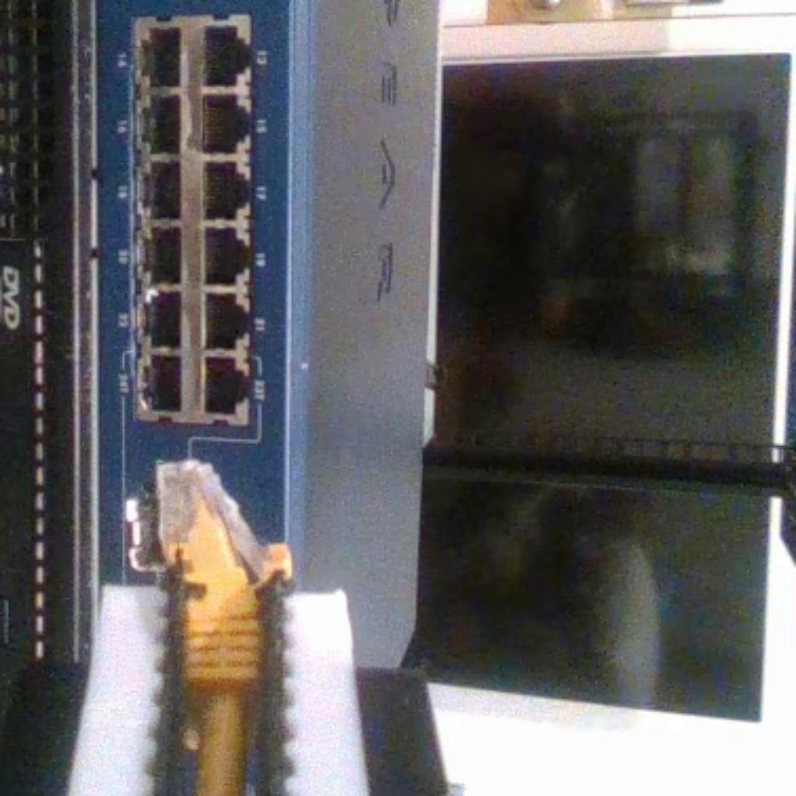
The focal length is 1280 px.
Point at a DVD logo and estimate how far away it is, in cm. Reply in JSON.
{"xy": [3, 275], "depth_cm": 27.7}
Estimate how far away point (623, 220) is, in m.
2.641
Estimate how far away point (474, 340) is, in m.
2.769
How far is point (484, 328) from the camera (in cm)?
275.6
